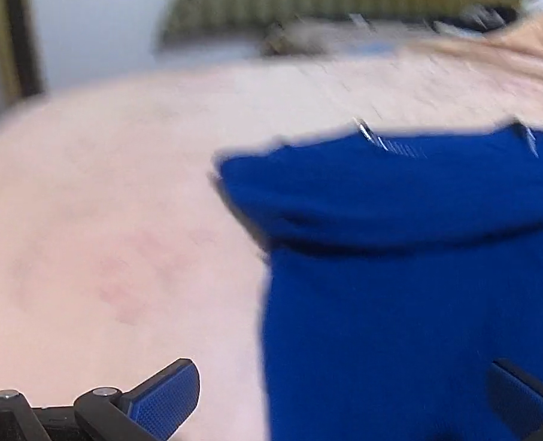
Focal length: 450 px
Question: Compare the depth of the point at (497, 70) and the blue garment seen at (498, 288); which is closer to the camera? Answer in a sentence.
Answer: The point at (497, 70) and the blue garment seen at (498, 288) differ in depth, and the closer of them is the blue garment seen at (498, 288).

Question: Compare the depth of the pink bed seen at (68, 228) and the point at (367, 355); which is closer to the camera? Answer in a sentence.
Answer: The pink bed seen at (68, 228) and the point at (367, 355) differ in depth, and the closer of them is the point at (367, 355).

Question: Compare the depth of the point at (457, 120) and the point at (51, 108); which is closer to the camera? Answer in a sentence.
Answer: The point at (457, 120) and the point at (51, 108) differ in depth, and the closer of them is the point at (457, 120).

Question: Compare the depth of the point at (402, 136) and the point at (291, 67); which is closer to the camera? Answer in a sentence.
Answer: The point at (402, 136) and the point at (291, 67) differ in depth, and the closer of them is the point at (402, 136).

Question: What's the range from the camera to the point at (449, 95)? Roughly is fine. Answer in a sentence.
Answer: The distance from the camera to the point at (449, 95) is 56 cm.

Question: Measure the straight-line distance from the pink bed seen at (68, 228) to the point at (457, 120). Roughly is fine. Answer in a sentence.
Answer: In the real scene, the pink bed seen at (68, 228) and the point at (457, 120) are separated by 42 cm, point to point.

Question: Compute the norm of the vector from the blue garment seen at (498, 288) to the point at (497, 70). Roughly is fine. Reply in plain English.
Answer: Straight-line distance, the blue garment seen at (498, 288) to the point at (497, 70): 59 cm.

